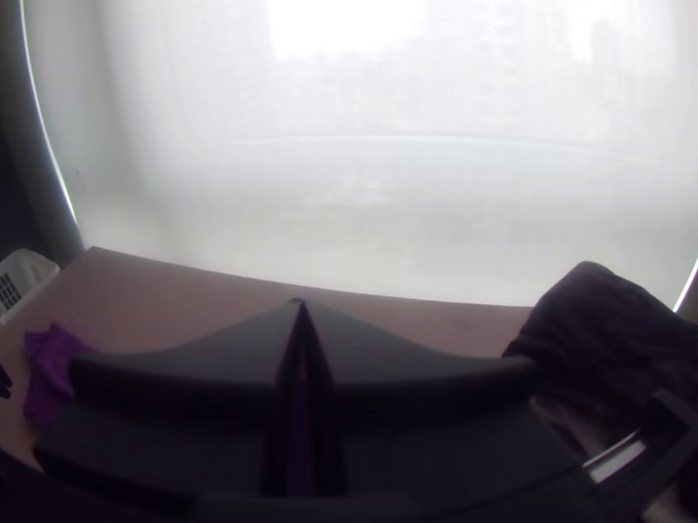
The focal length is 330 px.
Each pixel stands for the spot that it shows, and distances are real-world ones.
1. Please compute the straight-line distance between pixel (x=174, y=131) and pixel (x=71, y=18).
519 millimeters
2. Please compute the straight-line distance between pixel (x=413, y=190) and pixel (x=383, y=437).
540 millimeters
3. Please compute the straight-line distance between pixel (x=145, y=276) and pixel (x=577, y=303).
712 millimeters
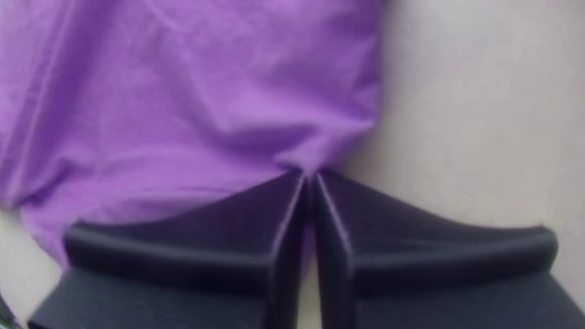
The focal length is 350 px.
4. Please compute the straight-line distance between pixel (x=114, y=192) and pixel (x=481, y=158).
184 millimeters
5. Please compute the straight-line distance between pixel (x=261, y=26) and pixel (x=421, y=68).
65 millimeters
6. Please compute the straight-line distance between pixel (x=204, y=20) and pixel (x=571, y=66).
155 millimeters
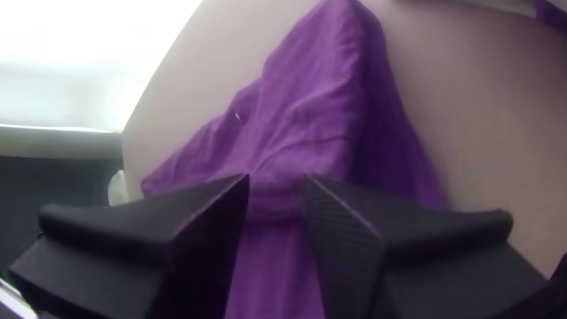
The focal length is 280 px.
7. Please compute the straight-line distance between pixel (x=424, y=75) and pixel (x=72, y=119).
1192 millimeters
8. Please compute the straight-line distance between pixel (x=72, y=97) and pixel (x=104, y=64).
251 millimeters
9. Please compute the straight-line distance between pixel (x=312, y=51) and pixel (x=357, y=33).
38 millimeters
